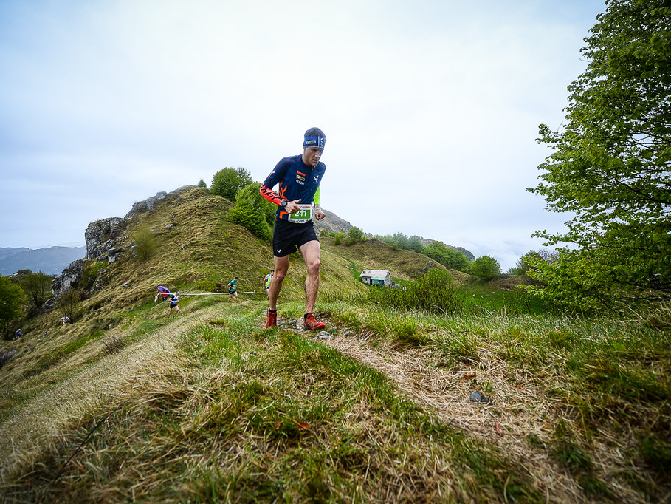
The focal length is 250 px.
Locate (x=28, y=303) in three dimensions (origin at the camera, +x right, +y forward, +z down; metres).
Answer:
(-54.46, 40.89, 9.03)

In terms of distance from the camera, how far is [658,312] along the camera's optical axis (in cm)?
291

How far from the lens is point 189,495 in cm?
127

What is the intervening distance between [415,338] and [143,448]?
3.00 meters

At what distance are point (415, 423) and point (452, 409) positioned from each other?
525mm

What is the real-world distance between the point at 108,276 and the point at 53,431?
38.3 m

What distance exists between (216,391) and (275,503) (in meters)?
1.08

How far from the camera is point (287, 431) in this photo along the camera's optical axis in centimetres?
175

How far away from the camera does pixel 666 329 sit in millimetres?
2560

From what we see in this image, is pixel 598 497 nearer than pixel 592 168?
Yes

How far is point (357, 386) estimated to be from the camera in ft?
7.45

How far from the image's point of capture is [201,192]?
161 feet

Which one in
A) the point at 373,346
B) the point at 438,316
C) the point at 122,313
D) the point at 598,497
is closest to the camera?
the point at 598,497

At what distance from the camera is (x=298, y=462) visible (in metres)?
1.52

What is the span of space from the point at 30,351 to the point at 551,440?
112 ft

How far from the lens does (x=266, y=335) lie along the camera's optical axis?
412cm

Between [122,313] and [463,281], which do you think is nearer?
[122,313]

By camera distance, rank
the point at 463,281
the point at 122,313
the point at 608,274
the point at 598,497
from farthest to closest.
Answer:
the point at 463,281, the point at 122,313, the point at 608,274, the point at 598,497

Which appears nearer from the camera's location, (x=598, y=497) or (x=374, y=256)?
(x=598, y=497)

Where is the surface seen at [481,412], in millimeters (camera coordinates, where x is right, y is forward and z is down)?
(1197, 2122, 1331)

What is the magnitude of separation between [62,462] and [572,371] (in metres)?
3.84

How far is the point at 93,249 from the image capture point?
38.0 metres

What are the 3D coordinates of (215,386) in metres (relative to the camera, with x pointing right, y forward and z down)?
(-1.05, 2.09, 1.17)
